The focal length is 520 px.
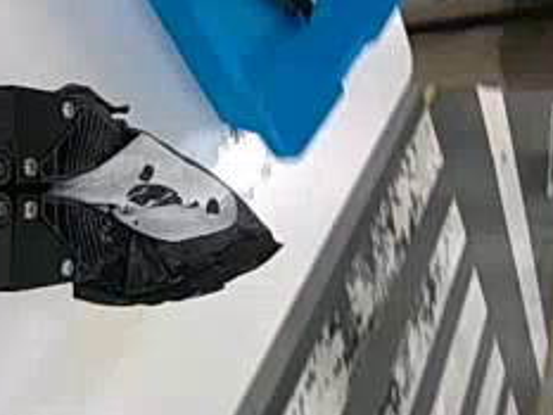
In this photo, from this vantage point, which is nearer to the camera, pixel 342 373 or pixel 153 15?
pixel 153 15

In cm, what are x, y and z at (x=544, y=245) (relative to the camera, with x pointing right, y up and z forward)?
(309.8, -43.8, 585.7)

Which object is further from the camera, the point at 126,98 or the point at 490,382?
the point at 490,382

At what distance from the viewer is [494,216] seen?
405.8 centimetres

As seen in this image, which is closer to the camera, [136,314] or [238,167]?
[136,314]

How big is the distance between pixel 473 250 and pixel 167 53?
140.34 inches

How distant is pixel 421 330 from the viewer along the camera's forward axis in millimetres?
2914

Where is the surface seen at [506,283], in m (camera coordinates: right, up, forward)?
(2.016, -0.664, 4.469)

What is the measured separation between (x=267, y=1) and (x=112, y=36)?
197mm

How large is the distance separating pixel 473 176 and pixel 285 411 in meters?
2.343

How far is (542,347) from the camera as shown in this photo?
604.2 cm

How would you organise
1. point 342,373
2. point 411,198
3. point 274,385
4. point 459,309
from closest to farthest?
1. point 274,385
2. point 342,373
3. point 411,198
4. point 459,309

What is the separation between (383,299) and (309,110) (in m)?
2.160

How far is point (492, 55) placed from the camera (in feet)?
4.630

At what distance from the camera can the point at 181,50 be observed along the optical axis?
41.1 centimetres

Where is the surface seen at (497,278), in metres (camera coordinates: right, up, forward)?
(1.802, -0.580, 4.167)

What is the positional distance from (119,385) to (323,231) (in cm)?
29.7

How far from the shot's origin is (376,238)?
240.4 centimetres

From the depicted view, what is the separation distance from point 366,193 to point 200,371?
1.918 meters

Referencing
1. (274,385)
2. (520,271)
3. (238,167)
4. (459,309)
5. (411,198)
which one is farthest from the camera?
(520,271)

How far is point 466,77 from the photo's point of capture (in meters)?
1.509

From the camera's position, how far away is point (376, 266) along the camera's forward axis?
2.418 m

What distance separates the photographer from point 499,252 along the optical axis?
13.882 feet
